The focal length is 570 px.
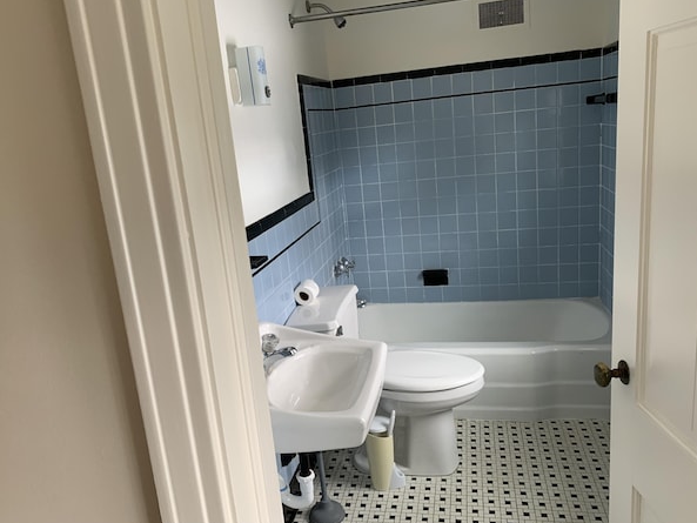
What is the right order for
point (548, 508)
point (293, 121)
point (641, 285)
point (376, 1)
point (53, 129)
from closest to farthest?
1. point (53, 129)
2. point (641, 285)
3. point (548, 508)
4. point (293, 121)
5. point (376, 1)

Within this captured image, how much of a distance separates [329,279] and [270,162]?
0.99 meters

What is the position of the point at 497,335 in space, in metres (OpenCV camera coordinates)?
(0.91, 0.45, 3.51)

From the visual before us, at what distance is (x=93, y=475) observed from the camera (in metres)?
0.68

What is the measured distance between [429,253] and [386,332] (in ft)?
1.85

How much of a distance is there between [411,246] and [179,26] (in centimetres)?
304

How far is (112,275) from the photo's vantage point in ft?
1.97

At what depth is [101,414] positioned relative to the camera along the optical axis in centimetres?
65

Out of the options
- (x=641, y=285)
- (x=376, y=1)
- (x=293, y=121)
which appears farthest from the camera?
(x=376, y=1)

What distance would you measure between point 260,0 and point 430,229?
1.71m

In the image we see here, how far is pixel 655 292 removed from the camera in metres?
1.09

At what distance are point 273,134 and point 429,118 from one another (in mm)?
1275

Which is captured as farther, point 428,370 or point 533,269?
point 533,269

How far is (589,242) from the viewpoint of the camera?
10.9 feet

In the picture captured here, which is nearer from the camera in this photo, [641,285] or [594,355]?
[641,285]

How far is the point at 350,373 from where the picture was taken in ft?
6.01

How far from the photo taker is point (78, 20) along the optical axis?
1.73 feet

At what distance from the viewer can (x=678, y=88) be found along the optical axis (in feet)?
3.11

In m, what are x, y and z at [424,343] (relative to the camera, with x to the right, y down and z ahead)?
(0.39, 0.42, 2.94)

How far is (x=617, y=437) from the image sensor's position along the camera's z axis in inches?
52.5

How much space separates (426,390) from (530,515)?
0.59 metres

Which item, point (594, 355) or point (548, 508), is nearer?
point (548, 508)

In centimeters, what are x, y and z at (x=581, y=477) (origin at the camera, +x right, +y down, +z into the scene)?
(96, 89, 237)
